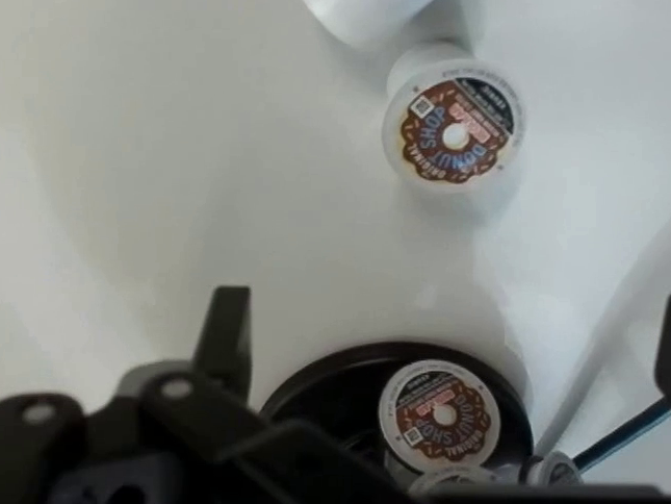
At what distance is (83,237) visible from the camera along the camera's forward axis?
1.093ft

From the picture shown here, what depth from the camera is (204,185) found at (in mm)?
323

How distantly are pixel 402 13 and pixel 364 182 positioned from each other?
0.292 ft

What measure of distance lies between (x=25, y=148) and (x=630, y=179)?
0.836 feet

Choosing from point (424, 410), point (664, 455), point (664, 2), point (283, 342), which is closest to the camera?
point (664, 2)

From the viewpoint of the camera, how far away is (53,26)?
0.28 metres

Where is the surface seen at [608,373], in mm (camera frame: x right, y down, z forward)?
(137, 61, 392)

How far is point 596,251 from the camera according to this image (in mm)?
350

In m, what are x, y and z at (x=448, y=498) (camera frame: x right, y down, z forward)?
(0.014, 0.031, 0.096)

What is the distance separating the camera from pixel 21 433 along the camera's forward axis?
0.10 meters

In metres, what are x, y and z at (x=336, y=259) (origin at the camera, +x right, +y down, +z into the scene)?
(0.000, 0.003, 0.347)

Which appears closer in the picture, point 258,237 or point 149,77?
point 149,77

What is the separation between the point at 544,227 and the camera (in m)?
0.34

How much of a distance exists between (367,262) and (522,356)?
9.8 centimetres

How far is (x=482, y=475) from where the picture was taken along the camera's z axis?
285 mm

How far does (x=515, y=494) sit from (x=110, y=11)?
0.24 metres

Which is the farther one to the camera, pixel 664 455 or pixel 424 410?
pixel 664 455

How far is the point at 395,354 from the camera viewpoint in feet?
1.20

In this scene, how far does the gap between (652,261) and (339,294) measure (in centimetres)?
14.4

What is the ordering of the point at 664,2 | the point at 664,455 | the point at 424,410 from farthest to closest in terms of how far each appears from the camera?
1. the point at 664,455
2. the point at 424,410
3. the point at 664,2

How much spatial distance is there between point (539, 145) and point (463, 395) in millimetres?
110

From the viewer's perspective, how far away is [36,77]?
11.52 inches

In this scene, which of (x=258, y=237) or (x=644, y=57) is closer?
(x=644, y=57)
